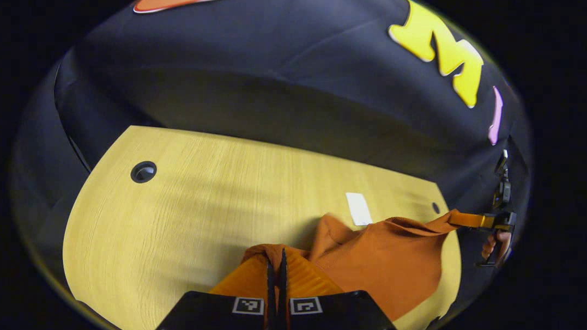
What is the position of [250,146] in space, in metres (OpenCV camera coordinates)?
(-0.093, -0.046, 0.370)

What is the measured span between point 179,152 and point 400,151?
52.7 cm

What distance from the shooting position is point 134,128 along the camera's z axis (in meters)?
0.301

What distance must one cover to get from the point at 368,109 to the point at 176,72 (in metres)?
0.333

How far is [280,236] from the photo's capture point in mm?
238

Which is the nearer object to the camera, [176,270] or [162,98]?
[176,270]

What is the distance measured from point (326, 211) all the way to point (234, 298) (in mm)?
260

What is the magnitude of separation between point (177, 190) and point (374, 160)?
1.513ft

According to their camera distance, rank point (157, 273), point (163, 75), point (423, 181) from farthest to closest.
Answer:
point (423, 181)
point (163, 75)
point (157, 273)

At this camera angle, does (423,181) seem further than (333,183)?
Yes

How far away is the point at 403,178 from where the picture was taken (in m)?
0.480

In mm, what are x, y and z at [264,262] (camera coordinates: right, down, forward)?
(-20, 79, 106)

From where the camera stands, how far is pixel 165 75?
192 mm

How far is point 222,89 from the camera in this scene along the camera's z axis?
24.2 centimetres

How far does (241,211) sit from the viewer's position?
0.820ft

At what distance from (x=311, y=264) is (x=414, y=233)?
25.9 centimetres

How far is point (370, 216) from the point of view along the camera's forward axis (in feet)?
1.056

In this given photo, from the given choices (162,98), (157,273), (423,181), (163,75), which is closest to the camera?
(157,273)

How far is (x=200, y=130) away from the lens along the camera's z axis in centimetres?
33.2

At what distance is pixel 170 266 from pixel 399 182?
0.586m

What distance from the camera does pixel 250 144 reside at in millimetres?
374

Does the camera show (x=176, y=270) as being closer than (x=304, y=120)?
Yes

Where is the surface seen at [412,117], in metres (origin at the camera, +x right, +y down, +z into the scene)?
(0.253, -0.119, 0.294)
